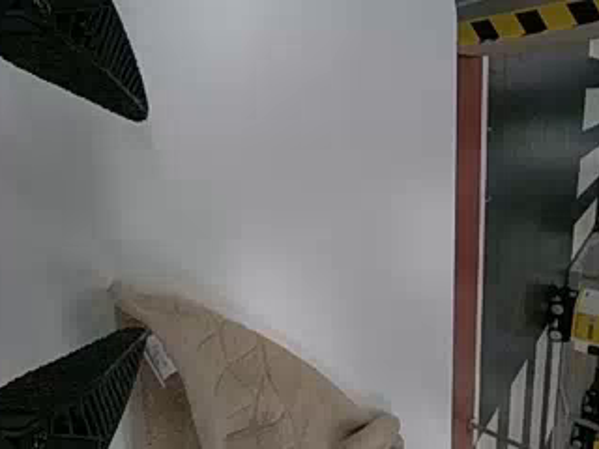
What's the range from the camera to the point at (x=577, y=75)? In metres, please. Digits only.
4.75
Tell me the distance between the camera and the point at (x=49, y=159). In metres, please. Digits only.
0.20
What's the distance to the towel at pixel (x=259, y=373) from the camera position? In metres, please. Digits only.
0.31
How much distance separates the camera from the point at (x=197, y=292)? In metres, please. Digits only.
0.27
